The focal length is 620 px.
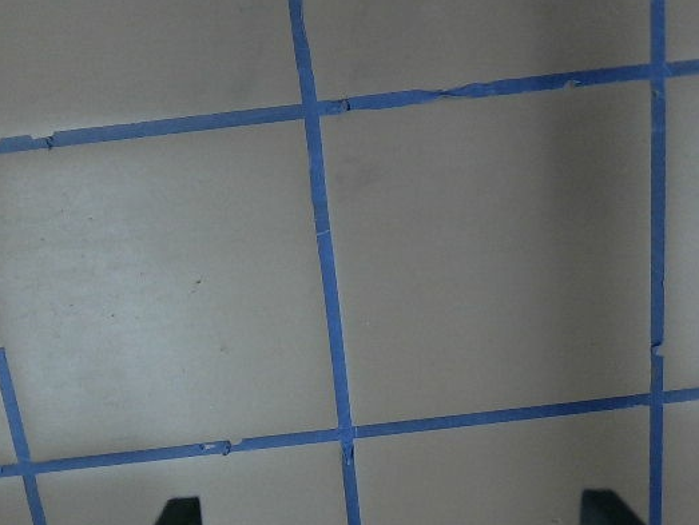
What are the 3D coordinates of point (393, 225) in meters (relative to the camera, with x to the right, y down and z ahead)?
(0.031, -0.027, 0.444)

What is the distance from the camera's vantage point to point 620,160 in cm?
44.0

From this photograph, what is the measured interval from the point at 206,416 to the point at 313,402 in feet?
0.268

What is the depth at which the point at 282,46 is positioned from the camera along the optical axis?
419 millimetres

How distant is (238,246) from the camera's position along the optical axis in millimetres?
443

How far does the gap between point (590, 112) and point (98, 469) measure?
44.6 cm

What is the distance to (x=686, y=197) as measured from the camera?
0.447 metres

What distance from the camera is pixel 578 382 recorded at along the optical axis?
1.544ft

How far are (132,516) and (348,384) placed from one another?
7.92 inches

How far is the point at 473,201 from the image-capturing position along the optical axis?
44.2 centimetres

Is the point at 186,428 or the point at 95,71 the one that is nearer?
the point at 95,71

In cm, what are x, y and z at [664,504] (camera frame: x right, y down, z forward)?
(25.2, 19.3, 49.3)

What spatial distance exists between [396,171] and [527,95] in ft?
0.336

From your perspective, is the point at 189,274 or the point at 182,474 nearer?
the point at 189,274

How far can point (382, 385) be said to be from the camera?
1.529 ft

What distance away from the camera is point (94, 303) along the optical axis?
44.7cm

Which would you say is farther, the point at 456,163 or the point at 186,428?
the point at 186,428

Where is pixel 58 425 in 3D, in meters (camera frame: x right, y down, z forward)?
(-0.221, 0.123, 0.463)

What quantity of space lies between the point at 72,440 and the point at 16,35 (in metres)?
0.291

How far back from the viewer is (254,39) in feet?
1.369

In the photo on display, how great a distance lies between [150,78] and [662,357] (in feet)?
1.380
